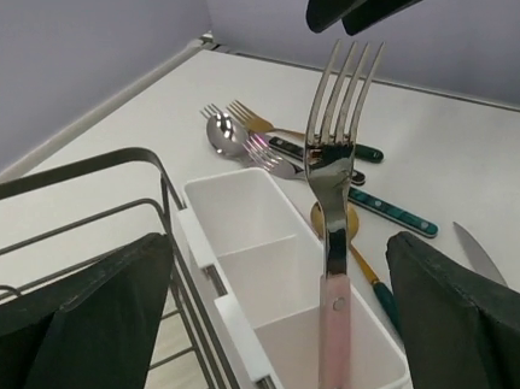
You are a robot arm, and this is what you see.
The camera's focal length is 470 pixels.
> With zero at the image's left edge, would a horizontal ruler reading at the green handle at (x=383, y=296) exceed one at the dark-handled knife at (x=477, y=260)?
no
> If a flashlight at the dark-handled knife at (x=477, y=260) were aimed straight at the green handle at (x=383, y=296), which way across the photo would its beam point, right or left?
left
